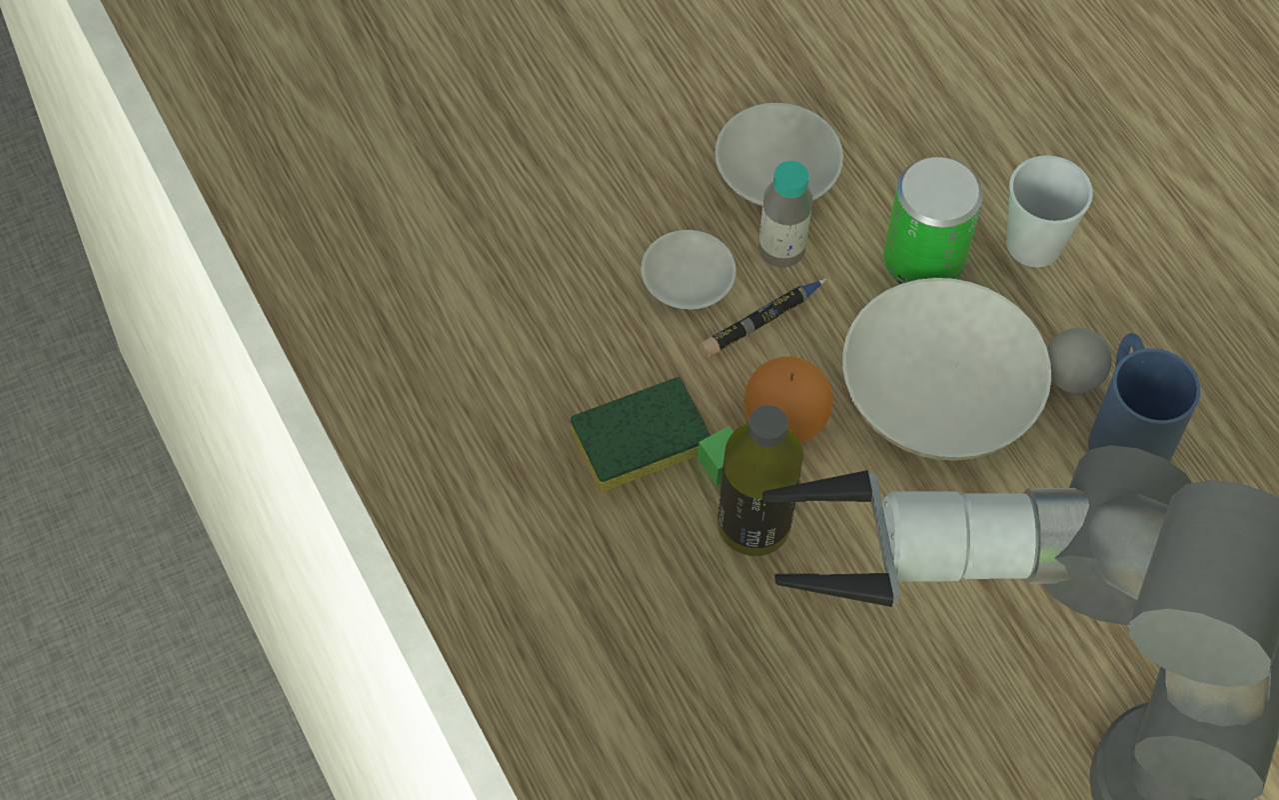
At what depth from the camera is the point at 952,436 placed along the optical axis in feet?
6.27

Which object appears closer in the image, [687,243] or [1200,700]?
[1200,700]

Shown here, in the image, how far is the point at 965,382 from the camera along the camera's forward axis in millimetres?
1940

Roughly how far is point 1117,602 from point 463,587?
52.8 centimetres

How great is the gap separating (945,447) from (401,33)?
66.4 cm

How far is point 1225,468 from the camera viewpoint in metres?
1.91

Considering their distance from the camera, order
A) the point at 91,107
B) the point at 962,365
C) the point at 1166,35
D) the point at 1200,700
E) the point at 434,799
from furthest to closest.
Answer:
the point at 1166,35
the point at 962,365
the point at 91,107
the point at 1200,700
the point at 434,799

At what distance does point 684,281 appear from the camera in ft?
6.52

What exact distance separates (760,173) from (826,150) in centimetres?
6.4

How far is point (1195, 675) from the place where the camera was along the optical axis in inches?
58.40

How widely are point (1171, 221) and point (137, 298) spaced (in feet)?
3.10

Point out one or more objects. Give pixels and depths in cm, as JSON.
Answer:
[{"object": "sponge", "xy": [639, 433], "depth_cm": 188.5}, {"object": "bowl", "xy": [775, 143], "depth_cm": 206.4}]

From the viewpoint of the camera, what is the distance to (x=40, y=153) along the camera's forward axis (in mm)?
2803

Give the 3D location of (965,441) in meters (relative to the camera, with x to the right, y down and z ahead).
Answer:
(0.279, 0.035, 1.905)

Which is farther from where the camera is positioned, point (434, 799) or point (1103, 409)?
point (1103, 409)

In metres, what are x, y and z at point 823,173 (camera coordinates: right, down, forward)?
(0.168, -0.207, 2.038)

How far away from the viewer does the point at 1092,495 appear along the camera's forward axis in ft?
5.51

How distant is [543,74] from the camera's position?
2.10 m
